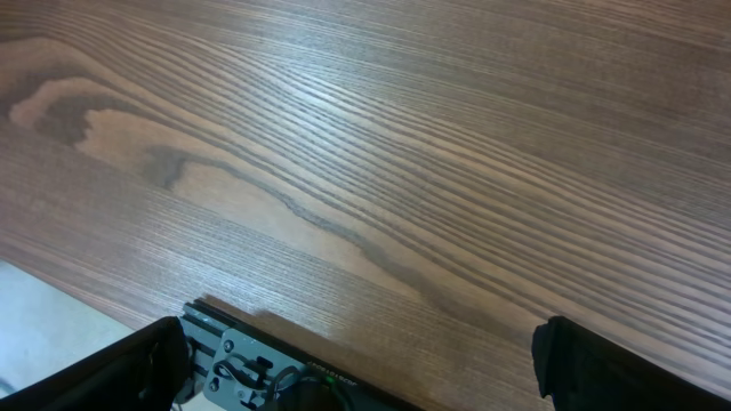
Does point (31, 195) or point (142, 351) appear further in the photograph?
point (31, 195)

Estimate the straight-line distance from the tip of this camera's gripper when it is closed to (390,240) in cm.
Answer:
22.9

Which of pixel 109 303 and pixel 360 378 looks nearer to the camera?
pixel 360 378

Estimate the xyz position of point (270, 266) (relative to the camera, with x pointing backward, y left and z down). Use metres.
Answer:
(-0.343, 0.090, 0.056)

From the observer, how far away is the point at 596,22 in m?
0.297

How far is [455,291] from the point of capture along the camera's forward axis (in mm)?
312

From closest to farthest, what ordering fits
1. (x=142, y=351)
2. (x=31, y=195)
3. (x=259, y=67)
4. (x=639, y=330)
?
(x=142, y=351)
(x=639, y=330)
(x=259, y=67)
(x=31, y=195)

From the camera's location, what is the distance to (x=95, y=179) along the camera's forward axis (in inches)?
15.05

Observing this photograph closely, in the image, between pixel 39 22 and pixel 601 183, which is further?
pixel 39 22

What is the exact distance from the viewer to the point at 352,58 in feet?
1.100

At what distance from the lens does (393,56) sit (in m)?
0.328

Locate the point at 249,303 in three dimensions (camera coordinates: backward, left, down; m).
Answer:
(-0.345, 0.110, 0.090)

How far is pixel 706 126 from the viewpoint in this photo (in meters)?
0.280

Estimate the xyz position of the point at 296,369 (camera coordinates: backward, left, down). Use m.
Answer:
(-0.310, 0.059, 0.137)

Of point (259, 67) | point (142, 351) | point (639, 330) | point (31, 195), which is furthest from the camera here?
point (31, 195)

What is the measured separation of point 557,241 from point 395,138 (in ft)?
0.519

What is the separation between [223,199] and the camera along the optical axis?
1.162 ft

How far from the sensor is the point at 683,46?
0.285m

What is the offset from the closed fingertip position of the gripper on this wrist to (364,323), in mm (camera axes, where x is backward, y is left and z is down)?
(-230, 1, 69)

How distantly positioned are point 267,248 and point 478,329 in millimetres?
198

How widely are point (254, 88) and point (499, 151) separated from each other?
232mm

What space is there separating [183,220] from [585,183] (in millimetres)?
362

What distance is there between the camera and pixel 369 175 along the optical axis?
0.329m

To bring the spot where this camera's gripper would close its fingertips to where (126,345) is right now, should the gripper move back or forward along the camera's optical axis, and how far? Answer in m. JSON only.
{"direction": "back", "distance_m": 0.020}

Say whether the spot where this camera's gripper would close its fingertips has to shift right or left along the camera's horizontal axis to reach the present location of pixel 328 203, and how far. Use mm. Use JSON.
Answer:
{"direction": "left", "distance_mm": 34}

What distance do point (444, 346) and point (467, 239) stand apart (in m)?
0.093

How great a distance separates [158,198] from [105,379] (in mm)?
342
